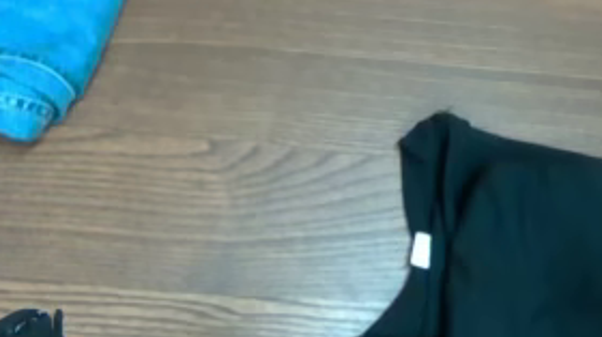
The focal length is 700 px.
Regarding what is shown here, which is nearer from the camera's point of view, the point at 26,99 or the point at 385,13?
the point at 26,99

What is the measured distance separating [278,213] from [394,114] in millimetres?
130

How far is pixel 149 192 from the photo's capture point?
22.69 inches

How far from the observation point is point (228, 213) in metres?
0.572

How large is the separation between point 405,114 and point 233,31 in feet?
0.552

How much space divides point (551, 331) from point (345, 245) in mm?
172

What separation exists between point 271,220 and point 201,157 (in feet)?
0.255

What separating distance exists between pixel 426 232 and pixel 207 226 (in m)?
0.173

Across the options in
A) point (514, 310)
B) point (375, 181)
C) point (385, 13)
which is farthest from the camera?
point (385, 13)

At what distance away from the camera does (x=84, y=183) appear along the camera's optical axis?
0.578m

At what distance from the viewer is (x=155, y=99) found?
600 millimetres

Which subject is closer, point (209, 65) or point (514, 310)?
point (514, 310)

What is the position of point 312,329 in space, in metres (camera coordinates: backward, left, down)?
(-0.546, -0.011, 0.121)

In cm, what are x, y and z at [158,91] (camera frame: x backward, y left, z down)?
(-60.3, 11.7, -6.6)

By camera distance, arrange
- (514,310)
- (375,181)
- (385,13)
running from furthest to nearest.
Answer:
(385,13), (375,181), (514,310)

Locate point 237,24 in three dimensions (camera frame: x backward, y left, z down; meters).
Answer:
(-0.623, 0.055, -0.128)

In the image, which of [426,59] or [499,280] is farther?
[426,59]

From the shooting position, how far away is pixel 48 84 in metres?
0.548

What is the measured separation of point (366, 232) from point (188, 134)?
0.549 ft

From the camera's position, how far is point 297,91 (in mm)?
605

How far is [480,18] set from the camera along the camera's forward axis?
630 mm

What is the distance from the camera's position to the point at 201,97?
601 mm

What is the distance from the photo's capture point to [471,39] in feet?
2.045
